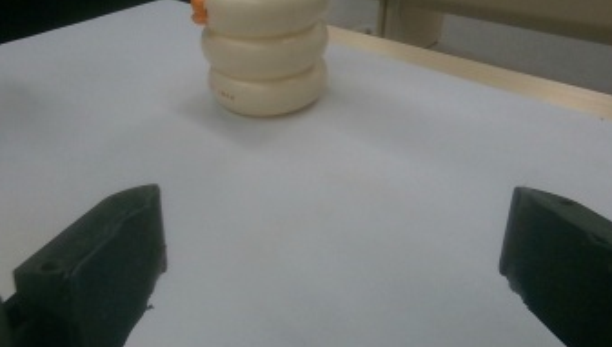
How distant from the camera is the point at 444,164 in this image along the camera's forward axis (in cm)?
27.0

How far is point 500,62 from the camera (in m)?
2.083

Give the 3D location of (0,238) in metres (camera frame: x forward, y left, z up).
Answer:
(0.222, 0.178, -0.038)

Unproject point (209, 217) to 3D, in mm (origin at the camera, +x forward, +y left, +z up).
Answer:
(234, 58, -26)

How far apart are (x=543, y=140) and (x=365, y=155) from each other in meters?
0.131

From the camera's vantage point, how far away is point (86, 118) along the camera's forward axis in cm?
32.8

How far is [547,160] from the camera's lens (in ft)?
0.887

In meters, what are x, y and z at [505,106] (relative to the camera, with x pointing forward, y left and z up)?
(0.330, -0.165, 0.055)

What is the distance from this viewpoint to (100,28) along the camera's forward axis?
0.511 m

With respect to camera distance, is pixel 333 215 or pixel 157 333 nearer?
pixel 157 333

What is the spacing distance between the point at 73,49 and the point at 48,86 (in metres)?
0.095

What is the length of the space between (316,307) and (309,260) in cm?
2.8

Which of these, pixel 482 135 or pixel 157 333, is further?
pixel 482 135

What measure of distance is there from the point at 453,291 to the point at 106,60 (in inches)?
16.26

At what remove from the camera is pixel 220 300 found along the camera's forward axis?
18.9 cm

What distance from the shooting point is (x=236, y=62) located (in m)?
0.292

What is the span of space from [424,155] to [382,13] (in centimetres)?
167.7

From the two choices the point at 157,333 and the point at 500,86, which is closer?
the point at 157,333

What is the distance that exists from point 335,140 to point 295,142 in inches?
1.17

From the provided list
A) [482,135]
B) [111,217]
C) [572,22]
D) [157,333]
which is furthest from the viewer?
[572,22]

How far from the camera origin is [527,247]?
87 millimetres

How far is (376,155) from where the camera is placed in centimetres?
27.9

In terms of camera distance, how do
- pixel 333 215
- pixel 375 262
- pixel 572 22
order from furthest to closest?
1. pixel 572 22
2. pixel 333 215
3. pixel 375 262
